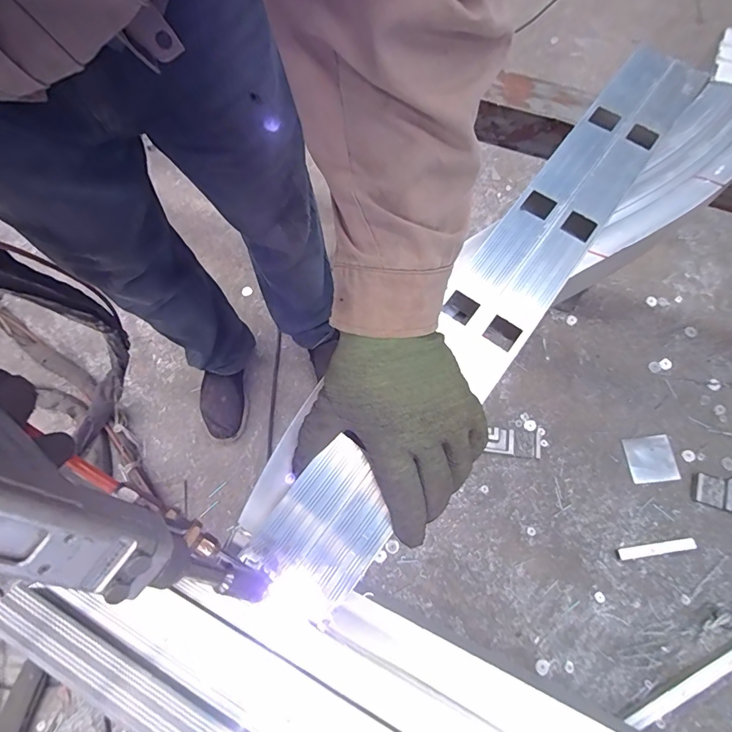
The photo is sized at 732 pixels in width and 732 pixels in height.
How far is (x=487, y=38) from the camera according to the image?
9.54 inches

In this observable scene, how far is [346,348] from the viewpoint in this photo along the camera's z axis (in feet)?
1.036

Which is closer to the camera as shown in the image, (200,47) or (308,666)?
(308,666)

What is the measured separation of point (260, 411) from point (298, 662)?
0.784m

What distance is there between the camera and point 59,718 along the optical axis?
83.8 centimetres

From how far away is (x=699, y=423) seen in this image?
1004 millimetres

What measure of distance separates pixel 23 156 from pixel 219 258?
0.779 metres

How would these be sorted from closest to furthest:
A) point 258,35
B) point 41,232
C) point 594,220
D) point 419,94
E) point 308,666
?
point 419,94 < point 308,666 < point 594,220 < point 258,35 < point 41,232

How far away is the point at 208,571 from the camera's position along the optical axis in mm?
252

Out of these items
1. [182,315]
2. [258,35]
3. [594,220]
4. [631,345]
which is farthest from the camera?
[631,345]

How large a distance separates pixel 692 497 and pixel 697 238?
0.723m

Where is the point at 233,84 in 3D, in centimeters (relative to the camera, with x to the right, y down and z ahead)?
(-14.2, -30.2, 46.5)

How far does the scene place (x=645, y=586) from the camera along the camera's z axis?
886 millimetres

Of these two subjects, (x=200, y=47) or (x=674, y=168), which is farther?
(x=674, y=168)

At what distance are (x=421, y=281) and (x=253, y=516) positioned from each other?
22.8 centimetres

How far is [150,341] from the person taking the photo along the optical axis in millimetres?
1115

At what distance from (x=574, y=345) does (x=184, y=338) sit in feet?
3.010

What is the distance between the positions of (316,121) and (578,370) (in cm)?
99.3

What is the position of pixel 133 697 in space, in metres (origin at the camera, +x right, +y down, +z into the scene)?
(-0.144, 0.205, 0.268)

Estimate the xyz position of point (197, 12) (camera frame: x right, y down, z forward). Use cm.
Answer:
(-15.6, -32.7, 40.2)

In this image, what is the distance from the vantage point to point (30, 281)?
597mm

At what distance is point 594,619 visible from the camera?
0.872 metres

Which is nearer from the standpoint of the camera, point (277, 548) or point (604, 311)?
point (277, 548)
